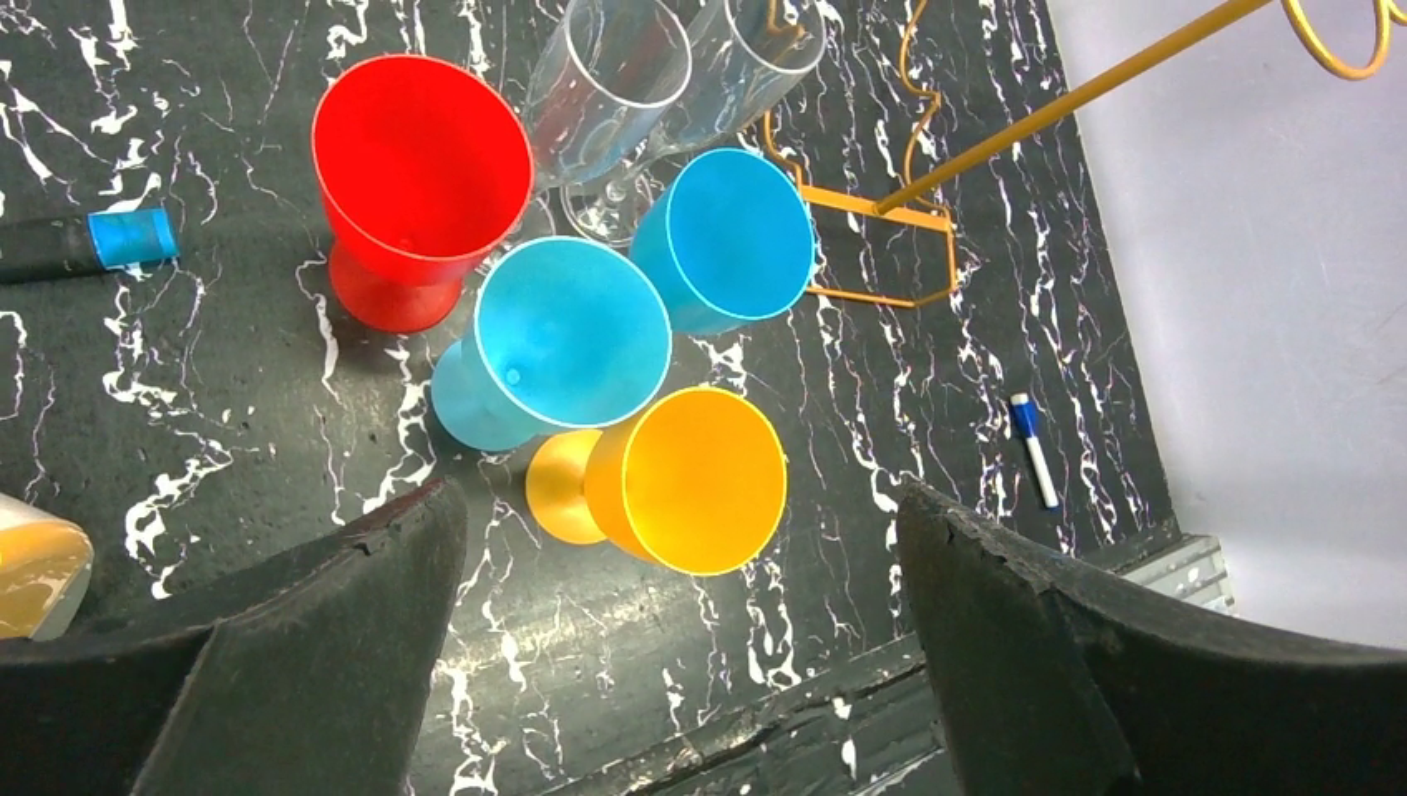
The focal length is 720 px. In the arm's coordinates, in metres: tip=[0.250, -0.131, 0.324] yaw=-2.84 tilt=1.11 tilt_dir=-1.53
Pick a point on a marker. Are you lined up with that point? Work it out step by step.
Marker: pixel (90, 244)
Going straight down, the gripper lands at: (438, 511)
Offset right in the image ~ -0.175 m
Offset up in the image ~ 0.128 m
Image right, in the arm's axes = (cos(yaw), sin(yaw)) = (cos(-2.84), sin(-2.84)) = (-0.955, -0.297)
Image up, in the arm's axes = (-sin(yaw), cos(yaw)) = (0.297, -0.955)
Move = offset right * image right + offset up * image up = -0.175 * (-0.955, -0.297) + 0.128 * (0.297, -0.955) = (0.205, -0.070) m
New position = tip + move = (0.250, -0.131) + (0.205, -0.070) = (0.455, -0.201) m
Length of the move = sqrt(0.205**2 + (-0.070)**2) = 0.217 m
Lined up (within 0.02 m)? 0.217 >= 0.02, so no
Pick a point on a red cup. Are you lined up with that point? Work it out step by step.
Red cup: pixel (422, 153)
Going straight down, the gripper lands at: (438, 511)
Offset right in the image ~ -0.036 m
Offset up in the image ~ 0.161 m
Image right, in the arm's axes = (cos(yaw), sin(yaw)) = (cos(-2.84), sin(-2.84)) = (-0.955, -0.297)
Image up, in the arm's axes = (-sin(yaw), cos(yaw)) = (0.297, -0.955)
Move = offset right * image right + offset up * image up = -0.036 * (-0.955, -0.297) + 0.161 * (0.297, -0.955) = (0.082, -0.143) m
New position = tip + move = (0.250, -0.131) + (0.082, -0.143) = (0.332, -0.274) m
Length of the move = sqrt(0.082**2 + (-0.143)**2) = 0.165 m
Lined up (within 0.02 m)? 0.165 >= 0.02, so no
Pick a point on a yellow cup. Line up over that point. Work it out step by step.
Yellow cup: pixel (666, 485)
Going straight down, the gripper lands at: (438, 511)
Offset right in the image ~ 0.108 m
Offset up in the image ~ 0.016 m
Image right, in the arm's axes = (cos(yaw), sin(yaw)) = (cos(-2.84), sin(-2.84)) = (-0.955, -0.297)
Image up, in the arm's axes = (-sin(yaw), cos(yaw)) = (0.297, -0.955)
Move = offset right * image right + offset up * image up = 0.108 * (-0.955, -0.297) + 0.016 * (0.297, -0.955) = (-0.098, -0.047) m
New position = tip + move = (0.250, -0.131) + (-0.098, -0.047) = (0.152, -0.178) m
Length of the move = sqrt((-0.098)**2 + (-0.047)**2) = 0.109 m
Lined up already (within 0.02 m)? 0.109 >= 0.02, so no
